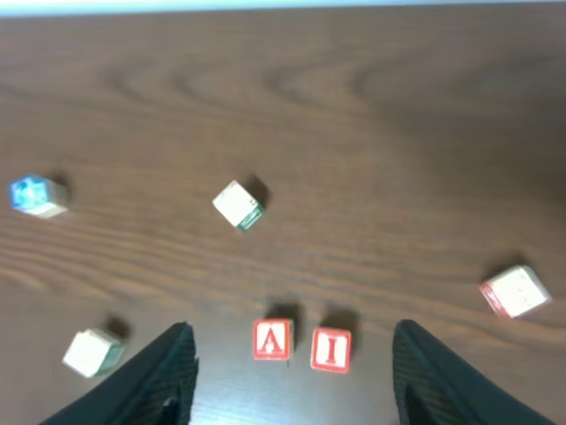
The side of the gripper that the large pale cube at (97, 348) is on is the left.
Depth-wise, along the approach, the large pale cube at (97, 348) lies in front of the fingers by 7.3 in.
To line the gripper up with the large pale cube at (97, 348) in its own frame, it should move 6.8 in left and 7.2 in down.
